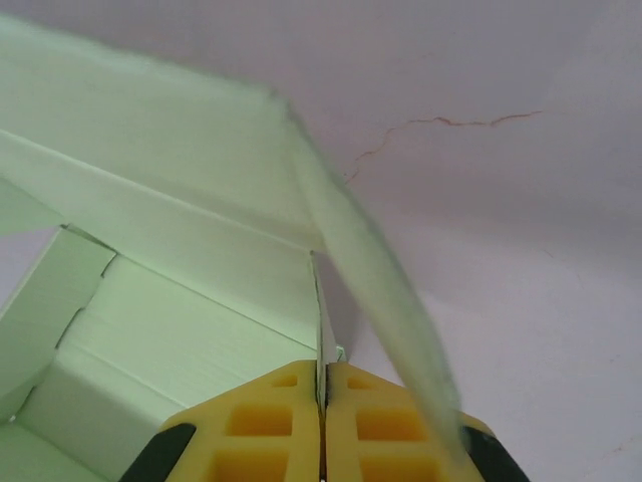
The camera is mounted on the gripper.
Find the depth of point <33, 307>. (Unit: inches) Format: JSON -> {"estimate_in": 7.6}
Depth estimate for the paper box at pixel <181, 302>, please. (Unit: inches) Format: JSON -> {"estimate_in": 8.3}
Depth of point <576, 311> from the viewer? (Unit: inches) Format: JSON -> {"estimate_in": 6.9}
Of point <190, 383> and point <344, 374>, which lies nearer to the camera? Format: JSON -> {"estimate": "point <344, 374>"}
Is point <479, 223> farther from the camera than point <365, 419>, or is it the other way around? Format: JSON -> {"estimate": "point <479, 223>"}
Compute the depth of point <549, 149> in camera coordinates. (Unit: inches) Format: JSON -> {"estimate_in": 7.3}
